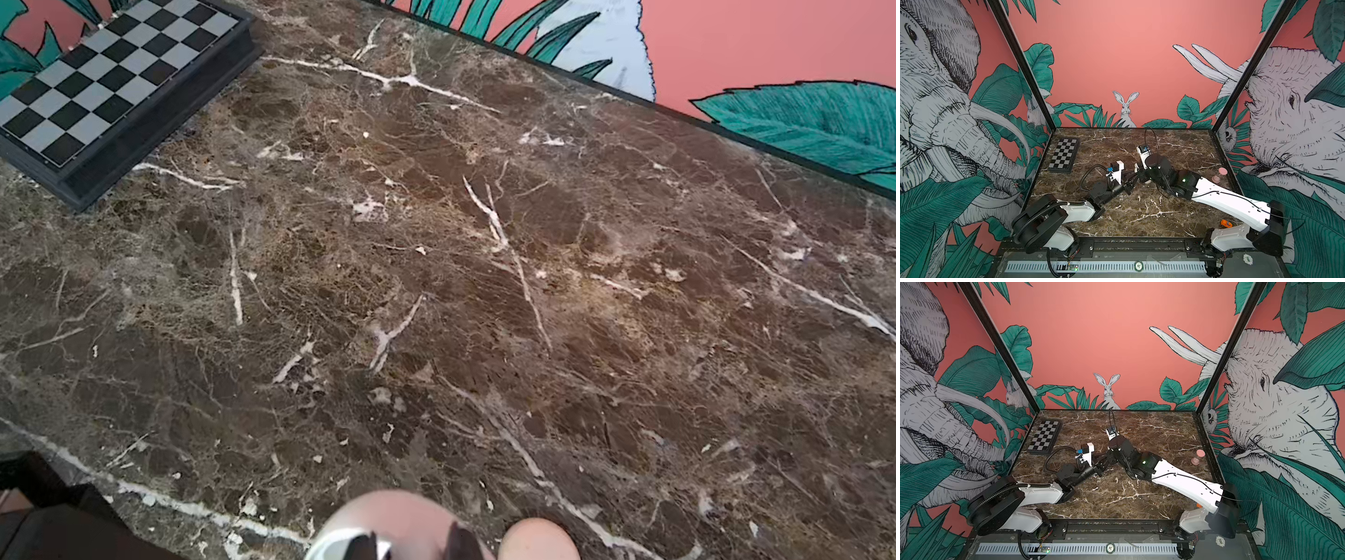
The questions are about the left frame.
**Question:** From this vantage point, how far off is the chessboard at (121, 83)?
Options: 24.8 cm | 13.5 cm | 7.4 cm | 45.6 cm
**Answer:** 45.6 cm

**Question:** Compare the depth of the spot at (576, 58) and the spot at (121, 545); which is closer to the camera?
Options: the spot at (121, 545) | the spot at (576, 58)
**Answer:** the spot at (121, 545)

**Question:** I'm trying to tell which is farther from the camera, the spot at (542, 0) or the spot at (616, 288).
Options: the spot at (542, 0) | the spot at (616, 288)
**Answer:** the spot at (542, 0)

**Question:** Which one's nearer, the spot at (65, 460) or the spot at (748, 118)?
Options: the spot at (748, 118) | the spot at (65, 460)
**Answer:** the spot at (65, 460)

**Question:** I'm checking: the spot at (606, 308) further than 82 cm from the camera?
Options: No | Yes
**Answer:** No

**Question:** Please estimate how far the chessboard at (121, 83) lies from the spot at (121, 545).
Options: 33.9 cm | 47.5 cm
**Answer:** 47.5 cm

